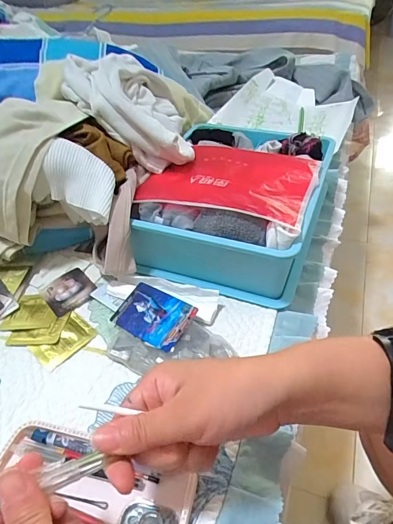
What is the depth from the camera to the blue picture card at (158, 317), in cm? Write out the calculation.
Edge pixels: (125, 299), (182, 334)
Physical span across the view: about 7.3 cm
Apparent span = sqrt((182 - 125)^2 + (334 - 299)^2) = 67 px
Focal length: about 390 px
Distance from the camera = focal length * physical span / apparent span = 390 * 7.3 / 67 = 42.5 cm
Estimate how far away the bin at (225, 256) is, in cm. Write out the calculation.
Edge pixels: (131, 220), (302, 265)
Physical span across the view: about 25.1 cm
Apparent span = sqrt((302 - 131)^2 + (265 - 220)^2) = 177 px
Distance from the camera = focal length * physical span / apparent span = 390 * 25.1 / 177 = 55.3 cm
